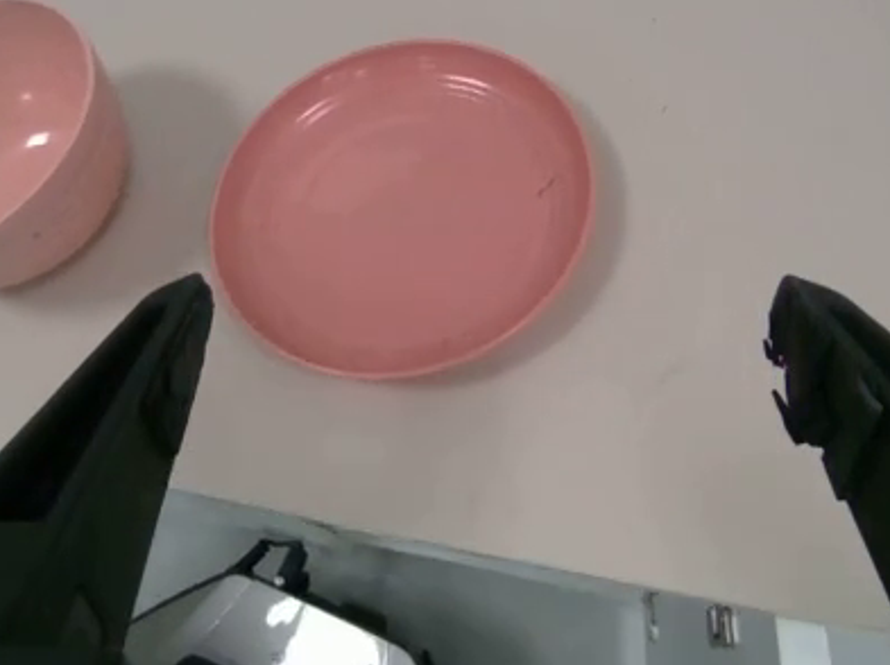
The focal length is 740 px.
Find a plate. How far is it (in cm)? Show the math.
Position in the image: (401, 211)
Edge pixels: (214, 209), (592, 209)
Apparent span = 592 - 214 = 378 px
Real span ≈ 16.7 cm
Depth = focal length × real span / apparent span = 740 × 16.7 / 378 = 32.7 cm
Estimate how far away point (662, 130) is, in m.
0.323
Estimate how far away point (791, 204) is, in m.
0.297
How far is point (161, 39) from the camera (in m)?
0.409
